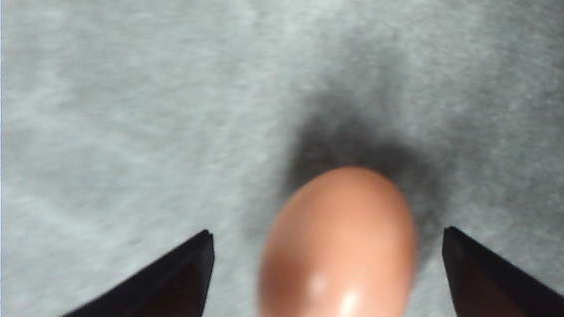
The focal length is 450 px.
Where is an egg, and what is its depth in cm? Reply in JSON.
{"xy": [340, 260], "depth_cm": 11.3}
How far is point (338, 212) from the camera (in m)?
0.118
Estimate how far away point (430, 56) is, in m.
0.148
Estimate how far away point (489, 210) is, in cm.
14.3
